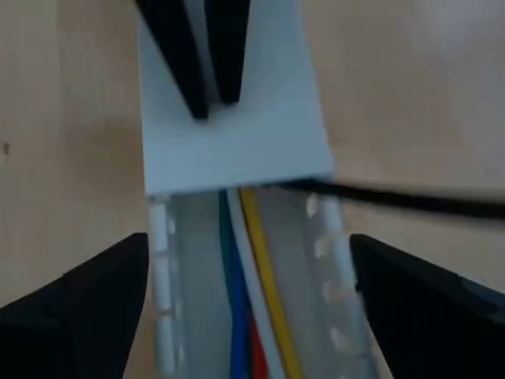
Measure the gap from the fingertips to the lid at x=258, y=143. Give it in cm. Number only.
3.4
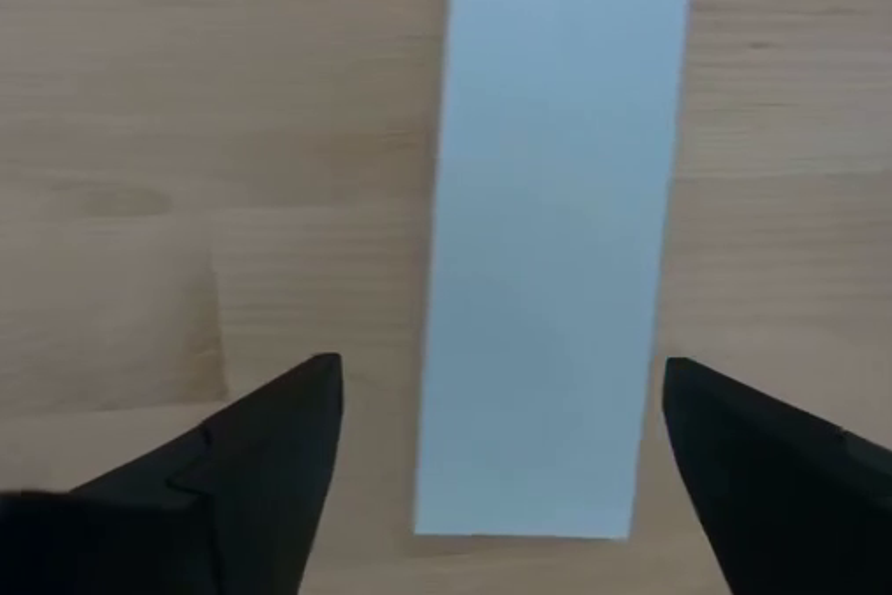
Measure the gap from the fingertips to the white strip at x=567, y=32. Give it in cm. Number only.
7.2
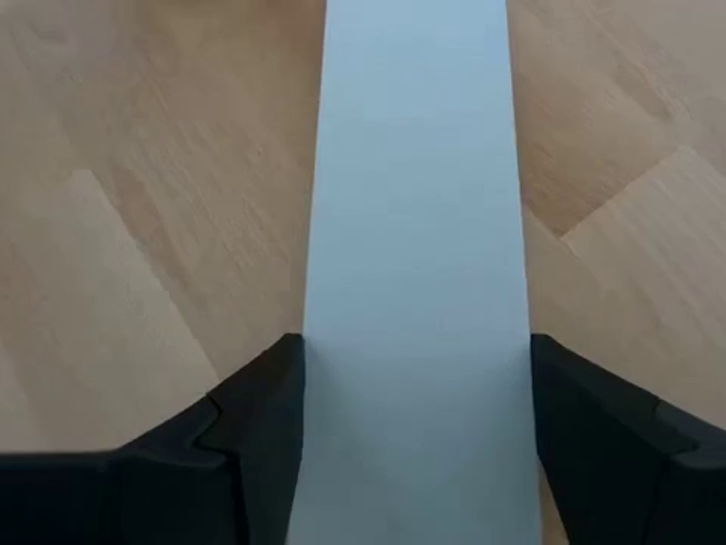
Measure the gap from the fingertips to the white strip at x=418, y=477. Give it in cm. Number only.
2.5
